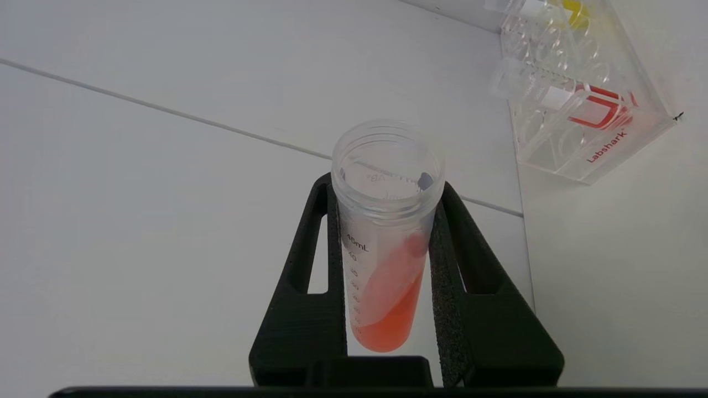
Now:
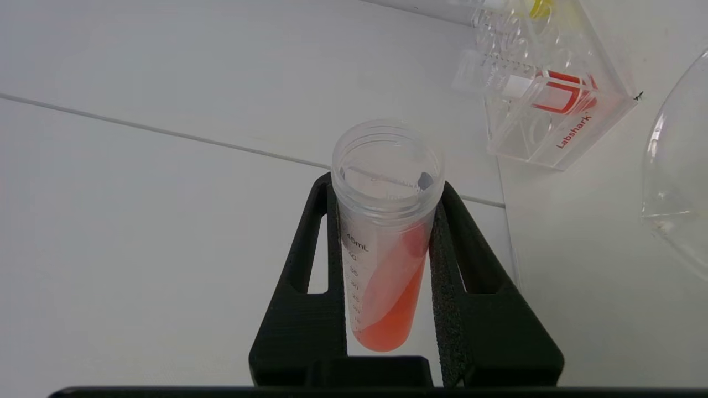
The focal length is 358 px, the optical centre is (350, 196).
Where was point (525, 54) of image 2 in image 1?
[563, 66]
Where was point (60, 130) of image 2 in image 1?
[86, 108]
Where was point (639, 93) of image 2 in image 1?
[679, 113]
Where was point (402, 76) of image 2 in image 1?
[427, 77]
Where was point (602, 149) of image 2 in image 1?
[633, 167]
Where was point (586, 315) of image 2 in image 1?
[604, 331]
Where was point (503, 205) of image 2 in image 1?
[521, 215]
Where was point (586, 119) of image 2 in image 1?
[621, 136]
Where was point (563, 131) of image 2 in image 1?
[596, 146]
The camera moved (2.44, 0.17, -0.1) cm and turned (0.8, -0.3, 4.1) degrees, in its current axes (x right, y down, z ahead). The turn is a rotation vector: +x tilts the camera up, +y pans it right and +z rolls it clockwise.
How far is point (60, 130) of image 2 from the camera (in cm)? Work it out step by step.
In image 1: (86, 108)
Lens distortion: small
Corrected for the turn = (86, 108) rotated by (-0.8, 0.3, -4.1) degrees = (84, 132)
Parallax in x = 84 − 60 = 24 px
Pixels from centre = 84 − 350 = -266 px
Depth = (focal length × move right − pixels from centre × move ahead) ÷ parallax = (358 × 2.44 − (-266) × (-0.1)) ÷ 24 = (873.52 − 26.6) ÷ 24 = 846.92 ÷ 24 = 35.3 cm
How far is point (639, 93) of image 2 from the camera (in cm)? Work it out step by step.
In image 1: (679, 113)
Lens distortion: small
Corrected for the turn = (679, 113) rotated by (-0.8, 0.3, -4.1) degrees = (675, 94)
Parallax in x = 675 − 639 = 36 px
Pixels from centre = 675 − 350 = 325 px
Depth = (focal length × move right − pixels from centre × move ahead) ÷ parallax = (358 × 2.44 − 325 × (-0.1)) ÷ 36 = (873.52 − (-32.5)) ÷ 36 = 906.02 ÷ 36 = 25.2 cm
